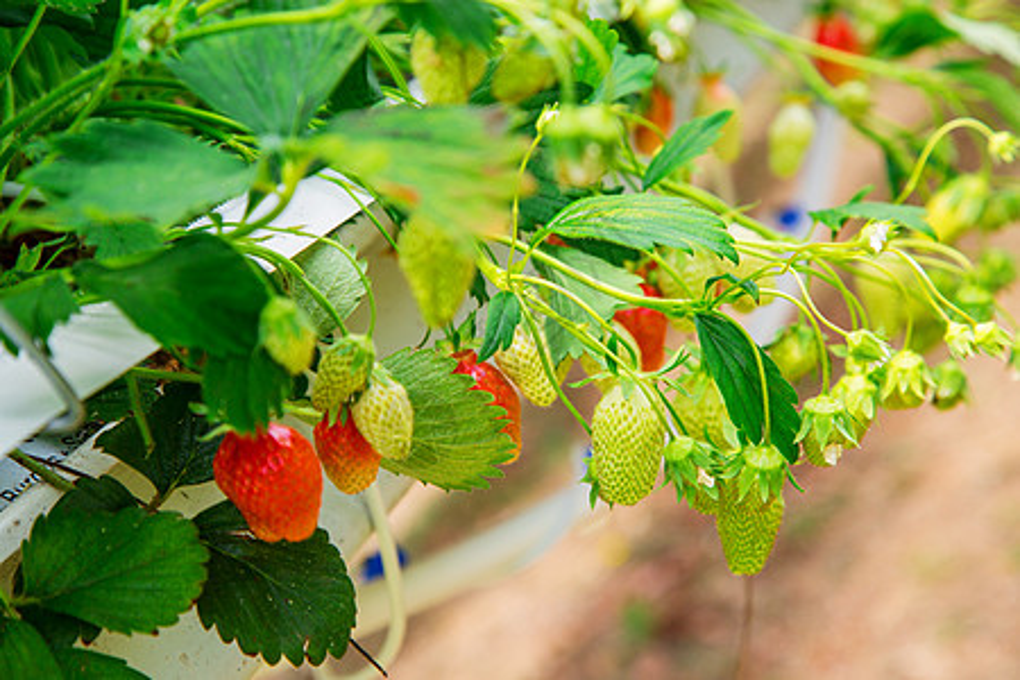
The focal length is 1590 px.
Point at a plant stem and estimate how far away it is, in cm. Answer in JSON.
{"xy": [41, 470], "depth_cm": 45.9}
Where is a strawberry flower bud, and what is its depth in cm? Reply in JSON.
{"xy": [826, 429], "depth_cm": 46.7}
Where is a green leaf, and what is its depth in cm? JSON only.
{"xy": [137, 175], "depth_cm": 37.1}
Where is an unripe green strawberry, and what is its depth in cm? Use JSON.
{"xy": [626, 445], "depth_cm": 47.2}
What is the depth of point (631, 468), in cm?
47.5
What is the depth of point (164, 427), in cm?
47.1
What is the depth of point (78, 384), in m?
0.407
